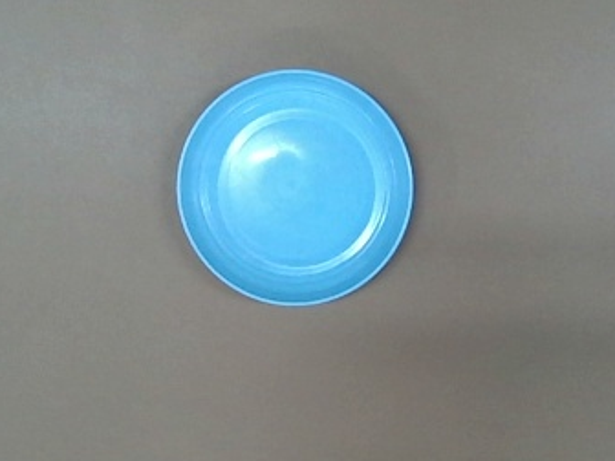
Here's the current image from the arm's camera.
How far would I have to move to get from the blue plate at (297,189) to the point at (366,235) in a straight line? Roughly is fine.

3 inches

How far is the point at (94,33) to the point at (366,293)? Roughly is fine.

13 inches

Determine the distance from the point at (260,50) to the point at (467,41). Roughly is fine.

7 inches

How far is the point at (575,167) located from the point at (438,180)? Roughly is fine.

5 inches

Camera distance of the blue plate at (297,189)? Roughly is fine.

25 inches

